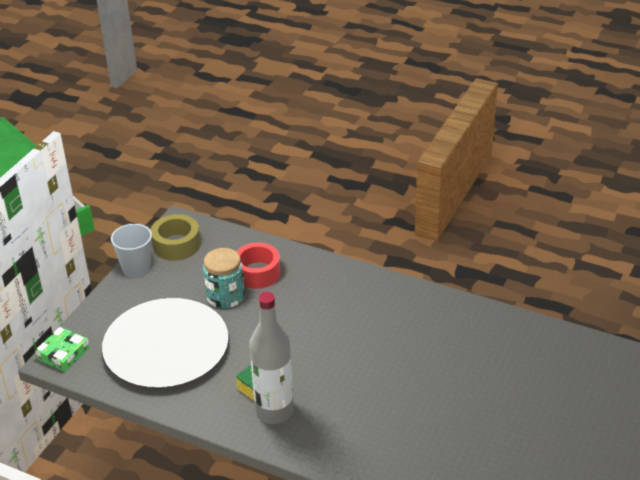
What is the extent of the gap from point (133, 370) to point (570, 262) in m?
1.809

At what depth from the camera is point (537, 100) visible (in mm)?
4461

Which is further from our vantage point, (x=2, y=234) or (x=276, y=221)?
(x=276, y=221)

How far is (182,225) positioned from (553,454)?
3.328 ft

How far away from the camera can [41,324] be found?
300.9 centimetres

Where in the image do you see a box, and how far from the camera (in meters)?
(62,349), 2.404 meters

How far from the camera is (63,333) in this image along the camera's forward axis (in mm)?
2440

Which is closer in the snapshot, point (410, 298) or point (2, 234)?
point (410, 298)

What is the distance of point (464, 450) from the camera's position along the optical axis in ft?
7.253

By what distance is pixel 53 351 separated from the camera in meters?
2.400

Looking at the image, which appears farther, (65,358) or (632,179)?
(632,179)

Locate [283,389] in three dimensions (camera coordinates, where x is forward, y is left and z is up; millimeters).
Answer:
(2220, 70, -285)

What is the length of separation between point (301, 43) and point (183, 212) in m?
2.187

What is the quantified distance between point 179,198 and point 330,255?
4.868 ft

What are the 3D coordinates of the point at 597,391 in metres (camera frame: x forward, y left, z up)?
(2.319, -0.553, -0.302)

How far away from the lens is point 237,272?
2.481 metres

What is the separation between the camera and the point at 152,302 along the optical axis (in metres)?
2.518

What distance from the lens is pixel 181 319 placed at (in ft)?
8.191
